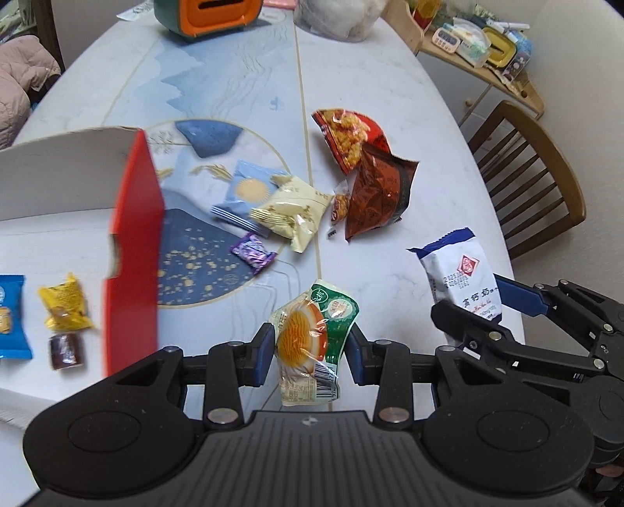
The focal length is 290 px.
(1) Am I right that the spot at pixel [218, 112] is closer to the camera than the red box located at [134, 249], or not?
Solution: No.
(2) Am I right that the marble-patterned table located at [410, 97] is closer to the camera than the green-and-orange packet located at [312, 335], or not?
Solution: No.
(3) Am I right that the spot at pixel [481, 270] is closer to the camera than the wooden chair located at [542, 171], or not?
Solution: Yes.
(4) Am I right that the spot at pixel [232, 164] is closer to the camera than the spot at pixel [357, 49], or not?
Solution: Yes.
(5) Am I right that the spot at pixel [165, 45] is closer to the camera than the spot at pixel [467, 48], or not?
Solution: Yes.
